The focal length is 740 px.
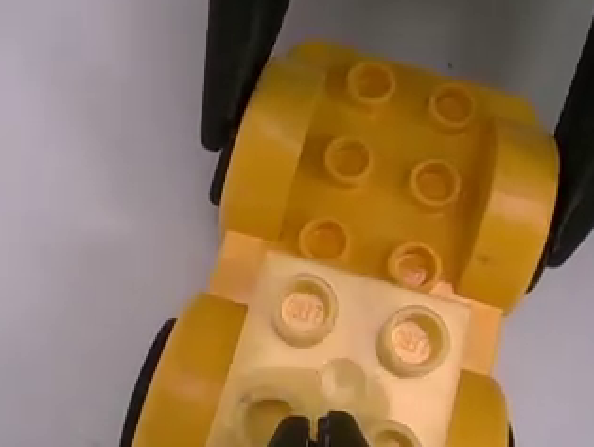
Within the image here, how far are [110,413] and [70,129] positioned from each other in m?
0.059

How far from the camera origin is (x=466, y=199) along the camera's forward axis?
130 millimetres

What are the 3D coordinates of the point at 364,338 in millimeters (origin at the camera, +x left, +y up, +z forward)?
(-10, -17, 111)

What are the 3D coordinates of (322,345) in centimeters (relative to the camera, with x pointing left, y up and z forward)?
(-0.4, -1.8, 11.1)

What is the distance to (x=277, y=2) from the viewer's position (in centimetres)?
12.0

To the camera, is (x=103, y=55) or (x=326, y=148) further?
(x=103, y=55)

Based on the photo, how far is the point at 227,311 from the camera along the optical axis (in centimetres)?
11.7

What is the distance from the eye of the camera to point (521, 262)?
0.399 feet

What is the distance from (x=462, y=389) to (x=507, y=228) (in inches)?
1.06

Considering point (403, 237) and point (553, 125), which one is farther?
point (553, 125)

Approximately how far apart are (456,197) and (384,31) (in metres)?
0.054

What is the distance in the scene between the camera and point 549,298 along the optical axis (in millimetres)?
150

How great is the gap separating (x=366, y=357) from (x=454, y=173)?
0.125ft

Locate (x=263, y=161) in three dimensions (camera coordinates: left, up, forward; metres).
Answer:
(0.005, 0.010, 0.122)

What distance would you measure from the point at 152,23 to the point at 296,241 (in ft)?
0.223

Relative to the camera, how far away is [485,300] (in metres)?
0.126

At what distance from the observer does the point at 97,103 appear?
0.157 meters

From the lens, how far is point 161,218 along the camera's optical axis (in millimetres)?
151

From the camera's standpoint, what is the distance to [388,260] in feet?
0.408
